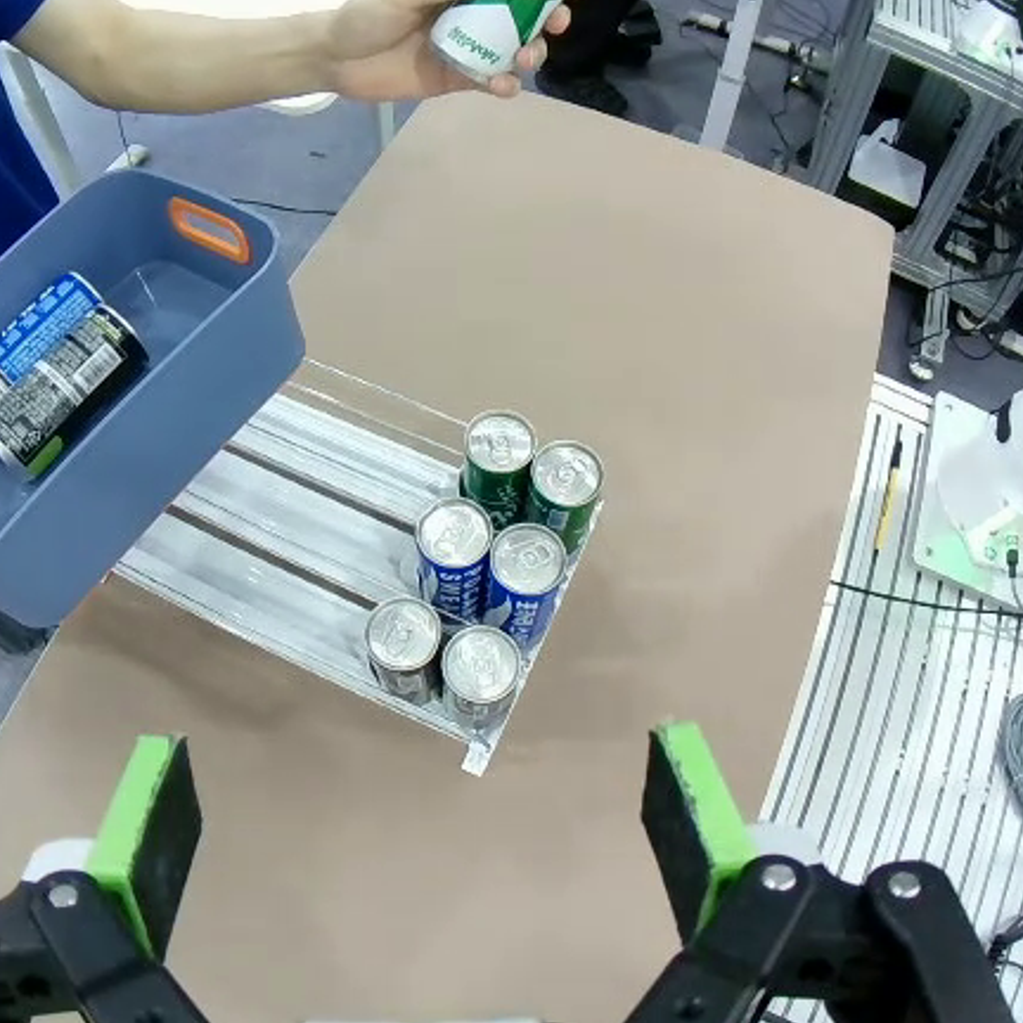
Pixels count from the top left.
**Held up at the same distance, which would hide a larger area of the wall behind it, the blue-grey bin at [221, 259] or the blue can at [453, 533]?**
the blue-grey bin

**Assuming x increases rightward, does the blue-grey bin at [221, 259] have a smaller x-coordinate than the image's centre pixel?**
yes

